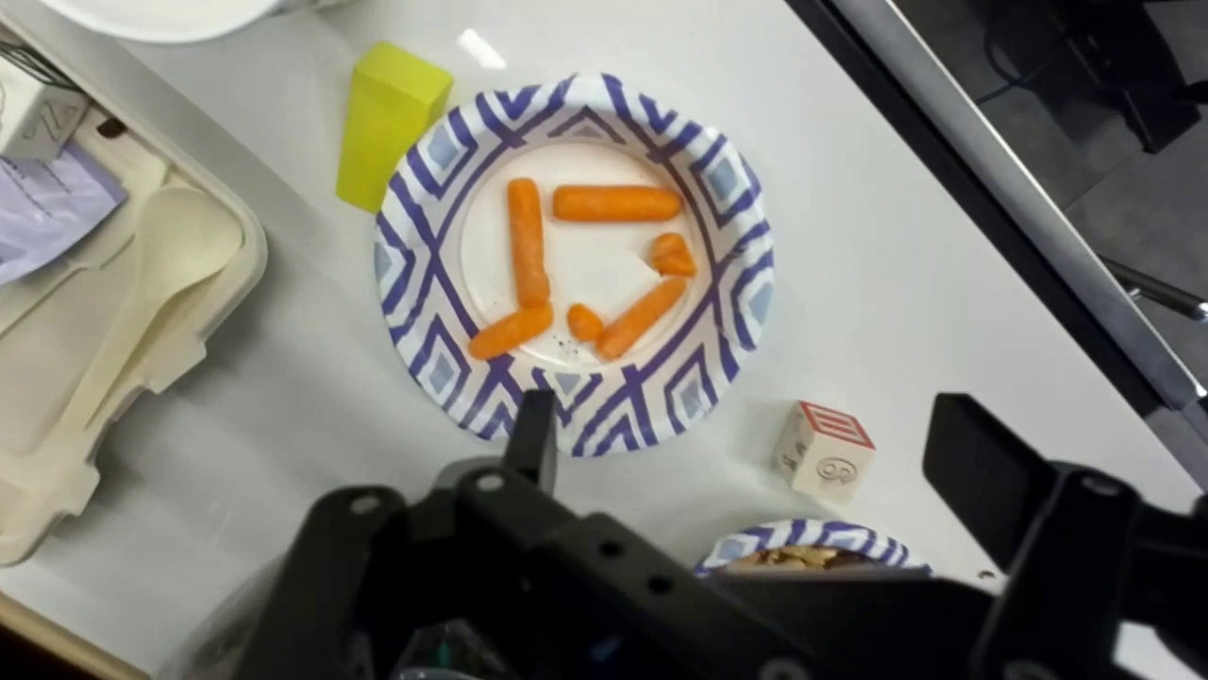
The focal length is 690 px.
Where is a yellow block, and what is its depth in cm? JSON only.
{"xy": [391, 122], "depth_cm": 25.9}
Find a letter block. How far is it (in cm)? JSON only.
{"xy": [826, 454], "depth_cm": 29.8}
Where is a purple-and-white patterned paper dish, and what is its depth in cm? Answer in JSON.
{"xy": [741, 228], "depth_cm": 25.2}
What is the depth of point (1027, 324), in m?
0.304
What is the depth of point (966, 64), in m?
1.019
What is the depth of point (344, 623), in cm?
8.4
